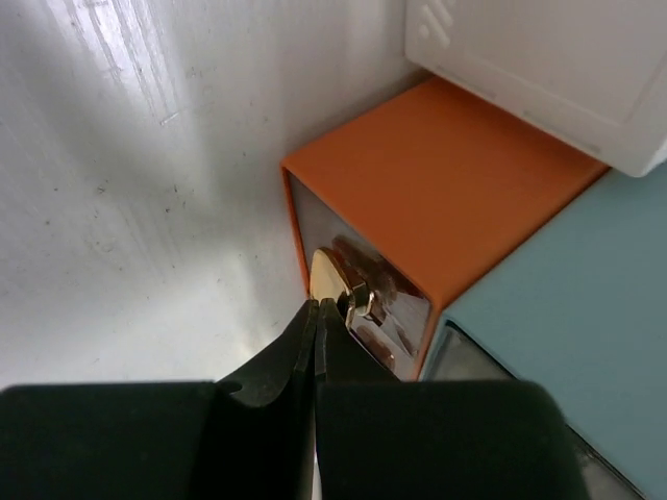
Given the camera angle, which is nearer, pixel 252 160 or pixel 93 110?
pixel 93 110

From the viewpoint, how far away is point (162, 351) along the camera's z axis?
0.168 m

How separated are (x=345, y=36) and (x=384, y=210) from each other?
0.057 meters

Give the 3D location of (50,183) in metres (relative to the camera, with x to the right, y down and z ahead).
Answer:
(-0.069, -0.017, 0.098)

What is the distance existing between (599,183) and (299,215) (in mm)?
99

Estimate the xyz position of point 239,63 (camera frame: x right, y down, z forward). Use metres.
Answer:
(-0.026, -0.052, 0.111)

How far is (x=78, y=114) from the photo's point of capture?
0.093m

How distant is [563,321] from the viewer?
0.099m

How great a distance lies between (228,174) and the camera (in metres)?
0.133

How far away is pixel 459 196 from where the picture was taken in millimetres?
124

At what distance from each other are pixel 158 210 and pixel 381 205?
0.067m

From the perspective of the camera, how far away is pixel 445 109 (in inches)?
5.83

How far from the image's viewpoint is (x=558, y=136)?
12.2cm

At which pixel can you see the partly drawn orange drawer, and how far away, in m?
[437, 177], 0.129 m

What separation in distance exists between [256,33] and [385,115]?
0.056m

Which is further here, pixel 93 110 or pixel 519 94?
pixel 519 94

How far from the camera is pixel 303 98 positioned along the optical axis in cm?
13.4

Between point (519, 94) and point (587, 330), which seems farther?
point (519, 94)
